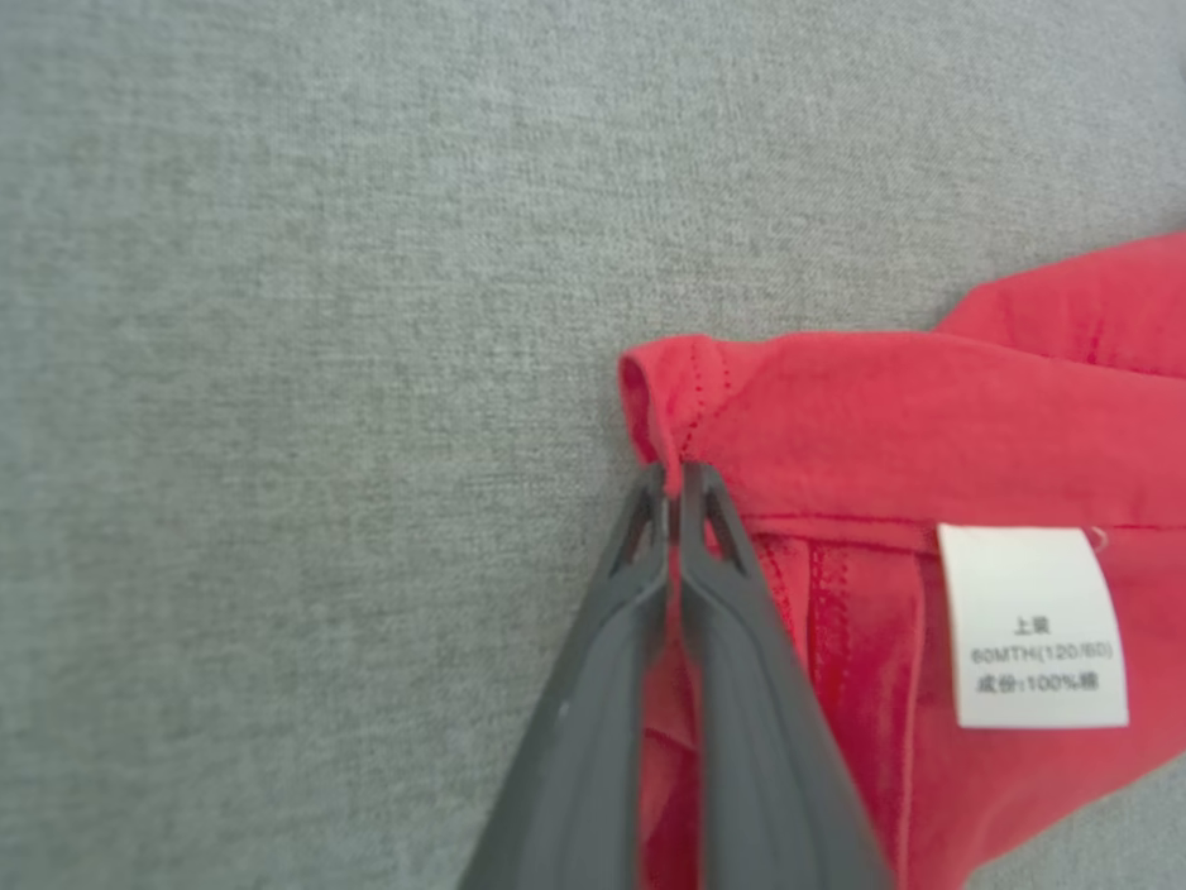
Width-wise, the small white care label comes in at 25 mm.
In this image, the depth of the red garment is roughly 106 mm.
